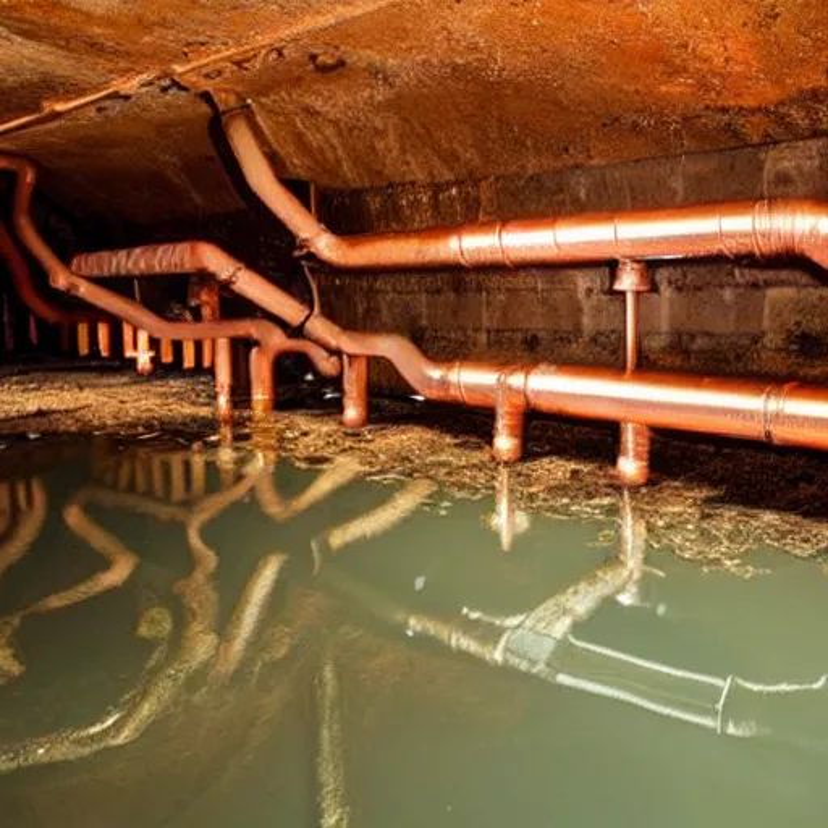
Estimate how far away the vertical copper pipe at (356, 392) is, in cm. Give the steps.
Edges: (355, 356), (355, 428)
True size ≈ 37.3 cm
Size in pixels = 428 − 356 = 72 px
Focal length ≈ 800 px
Depth = focal length × true size ÷ size in pixels = 800 × 37.3 ÷ 72 = 414.4 cm
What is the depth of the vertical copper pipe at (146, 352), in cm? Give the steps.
Edges: (145, 331), (145, 375)
True size ≈ 34.6 cm
Size in pixels = 375 − 331 = 44 px
Depth = focal length × true size ÷ size in pixels = 800 × 34.6 ÷ 44 = 629.1 cm
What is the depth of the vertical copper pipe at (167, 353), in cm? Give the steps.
Edges: (165, 339), (166, 364)
True size ≈ 22.6 cm
Size in pixels = √((166 − 165)² + (364 − 339)²) = 25 px
Depth = focal length × true size ÷ size in pixels = 800 × 22.6 ÷ 25 = 723.2 cm
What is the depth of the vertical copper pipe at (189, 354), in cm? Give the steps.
Edges: (188, 339), (188, 370)
True size ≈ 26.0 cm
Size in pixels = 370 − 339 = 31 px
Depth = focal length × true size ÷ size in pixels = 800 × 26.0 ÷ 31 = 671.0 cm
